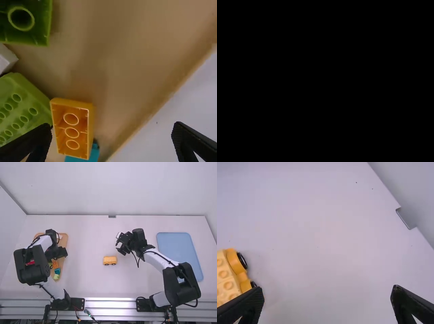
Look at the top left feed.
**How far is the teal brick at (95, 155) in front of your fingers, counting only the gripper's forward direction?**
0.020 m

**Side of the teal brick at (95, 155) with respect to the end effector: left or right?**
left

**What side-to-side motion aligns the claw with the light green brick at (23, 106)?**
left by 0.076 m

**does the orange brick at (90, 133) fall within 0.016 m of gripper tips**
nope

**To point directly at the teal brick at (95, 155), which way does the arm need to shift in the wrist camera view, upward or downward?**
down

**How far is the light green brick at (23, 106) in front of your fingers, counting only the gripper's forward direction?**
0.022 m

